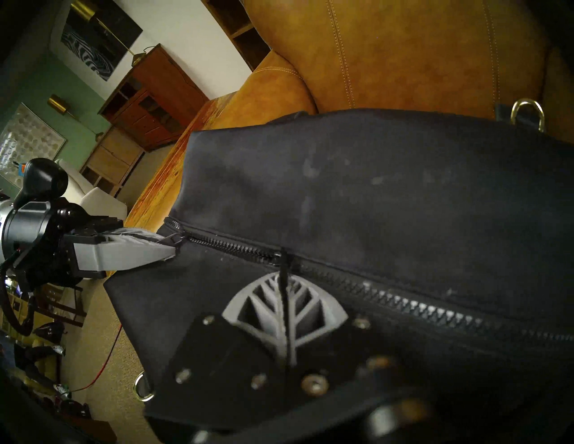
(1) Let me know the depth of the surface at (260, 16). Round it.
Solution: Approx. 0.5 m.
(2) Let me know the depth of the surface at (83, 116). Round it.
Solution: Approx. 2.8 m.
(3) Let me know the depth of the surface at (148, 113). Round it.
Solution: Approx. 2.2 m.
